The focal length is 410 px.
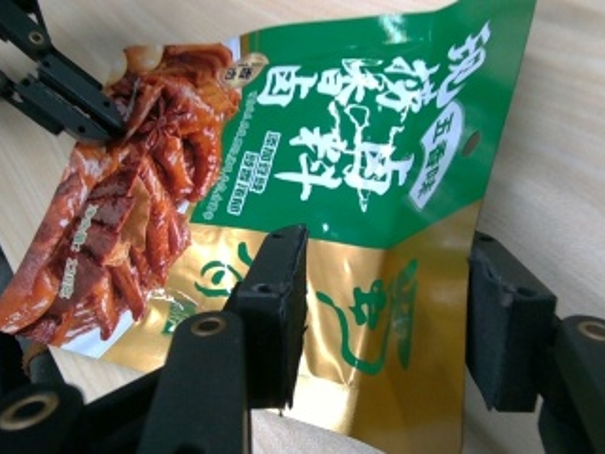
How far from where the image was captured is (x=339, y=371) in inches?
5.22

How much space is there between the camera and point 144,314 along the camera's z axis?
0.550 feet

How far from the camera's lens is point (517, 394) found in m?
0.073

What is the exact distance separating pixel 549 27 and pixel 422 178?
0.271 ft

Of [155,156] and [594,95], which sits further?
[155,156]

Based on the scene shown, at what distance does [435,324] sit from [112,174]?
164 millimetres

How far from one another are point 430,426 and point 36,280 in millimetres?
183

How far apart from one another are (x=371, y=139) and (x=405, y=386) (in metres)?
0.089

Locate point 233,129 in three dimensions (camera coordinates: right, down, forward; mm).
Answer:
(-29, -42, 180)

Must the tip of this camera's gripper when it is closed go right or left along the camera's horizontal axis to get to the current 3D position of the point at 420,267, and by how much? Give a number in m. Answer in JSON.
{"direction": "right", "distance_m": 0.019}

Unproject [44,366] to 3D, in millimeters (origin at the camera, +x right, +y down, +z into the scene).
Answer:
(-151, 82, 253)

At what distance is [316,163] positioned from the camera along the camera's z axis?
159 mm

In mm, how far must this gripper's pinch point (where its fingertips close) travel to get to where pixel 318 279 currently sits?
37

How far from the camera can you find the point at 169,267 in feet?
0.551

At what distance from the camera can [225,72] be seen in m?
0.197

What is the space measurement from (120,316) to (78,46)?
0.673 feet

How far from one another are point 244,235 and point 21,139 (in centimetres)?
19.3

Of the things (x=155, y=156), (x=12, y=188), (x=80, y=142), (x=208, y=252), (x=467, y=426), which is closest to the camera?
(x=467, y=426)

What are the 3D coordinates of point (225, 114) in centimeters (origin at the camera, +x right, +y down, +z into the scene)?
(-3.3, -5.0, 18.6)

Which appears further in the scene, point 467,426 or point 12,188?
point 12,188

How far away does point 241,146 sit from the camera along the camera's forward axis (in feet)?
0.573

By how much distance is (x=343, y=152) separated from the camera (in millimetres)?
158

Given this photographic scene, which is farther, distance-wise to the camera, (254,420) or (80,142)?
(80,142)

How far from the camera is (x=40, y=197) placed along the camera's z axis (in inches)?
9.27

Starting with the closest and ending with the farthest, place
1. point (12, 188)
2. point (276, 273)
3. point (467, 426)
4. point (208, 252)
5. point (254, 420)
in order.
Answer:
point (276, 273)
point (467, 426)
point (254, 420)
point (208, 252)
point (12, 188)

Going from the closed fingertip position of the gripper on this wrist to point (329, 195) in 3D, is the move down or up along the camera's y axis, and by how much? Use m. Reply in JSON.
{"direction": "up", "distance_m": 0.018}

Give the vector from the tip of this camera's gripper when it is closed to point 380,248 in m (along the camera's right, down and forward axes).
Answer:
(0.009, 0.001, 0.030)
